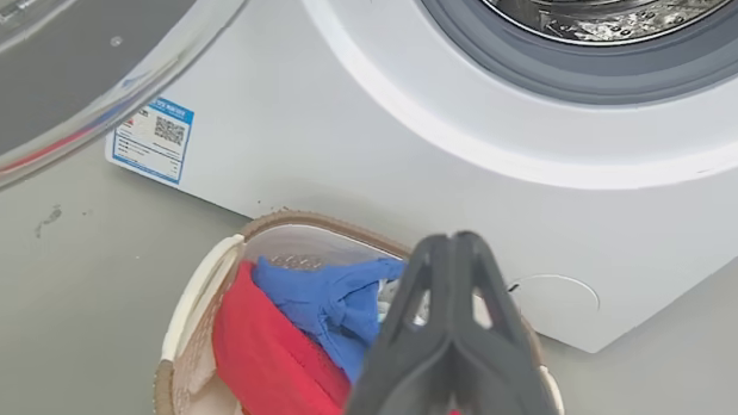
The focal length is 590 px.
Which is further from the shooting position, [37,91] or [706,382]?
[706,382]

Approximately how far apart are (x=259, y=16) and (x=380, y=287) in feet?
0.767

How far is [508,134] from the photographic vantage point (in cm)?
51.2

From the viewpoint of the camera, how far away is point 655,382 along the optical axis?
74.9cm

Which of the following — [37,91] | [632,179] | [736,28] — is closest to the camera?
[37,91]

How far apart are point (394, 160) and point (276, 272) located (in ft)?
0.506

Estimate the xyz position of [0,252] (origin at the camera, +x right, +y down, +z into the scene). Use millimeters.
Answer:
(-328, 41, 584)

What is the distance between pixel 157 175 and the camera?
64.2 cm

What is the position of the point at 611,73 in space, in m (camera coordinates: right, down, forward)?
(0.199, -0.112, 0.457)

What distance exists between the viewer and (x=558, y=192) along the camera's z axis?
1.725 ft

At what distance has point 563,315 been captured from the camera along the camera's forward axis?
0.660 meters

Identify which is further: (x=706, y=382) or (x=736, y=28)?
(x=706, y=382)

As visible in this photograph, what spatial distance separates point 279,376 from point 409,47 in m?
0.277

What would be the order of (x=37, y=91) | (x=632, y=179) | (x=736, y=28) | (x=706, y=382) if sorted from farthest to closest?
(x=706, y=382) → (x=632, y=179) → (x=736, y=28) → (x=37, y=91)

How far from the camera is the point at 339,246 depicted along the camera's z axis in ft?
1.761

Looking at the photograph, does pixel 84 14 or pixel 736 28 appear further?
pixel 736 28

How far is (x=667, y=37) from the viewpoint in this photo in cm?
44.9

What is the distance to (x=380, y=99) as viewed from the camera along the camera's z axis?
0.504 meters

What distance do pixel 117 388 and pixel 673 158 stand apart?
0.524 metres

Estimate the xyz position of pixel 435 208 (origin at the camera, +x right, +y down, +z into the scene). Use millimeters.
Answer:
(66, 1, 577)

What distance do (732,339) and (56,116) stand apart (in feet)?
3.168

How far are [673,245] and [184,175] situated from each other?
498mm

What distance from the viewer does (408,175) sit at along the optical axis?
21.88 inches
